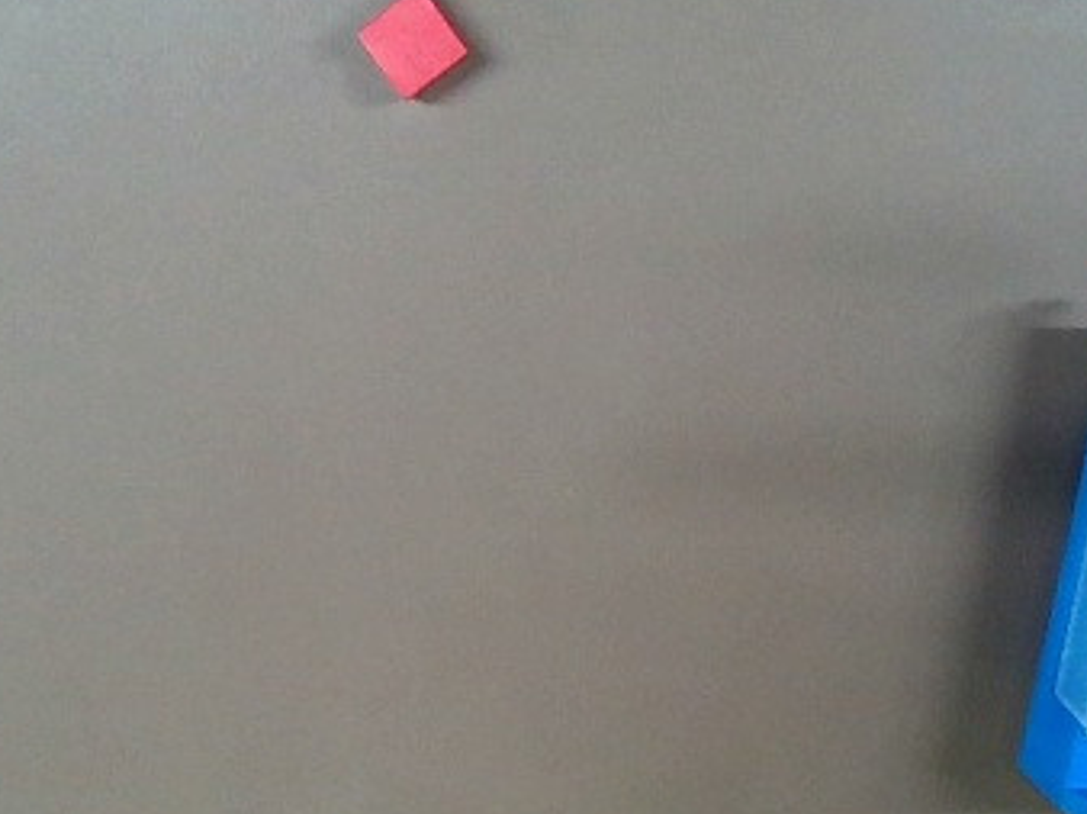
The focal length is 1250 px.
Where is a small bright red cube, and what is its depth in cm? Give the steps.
Position in the image: (413, 46)
Edge pixels: (389, 9), (439, 79)
Span in the image = √((439 - 389)² + (79 - 9)²) = 86 px
Actual span ≈ 3.6 cm
Distance from the camera = focal length · actual span / span in the image = 1250 · 3.6 / 86 = 52.3 cm
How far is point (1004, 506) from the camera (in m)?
0.62
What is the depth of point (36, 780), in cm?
67.9
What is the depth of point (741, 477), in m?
0.62
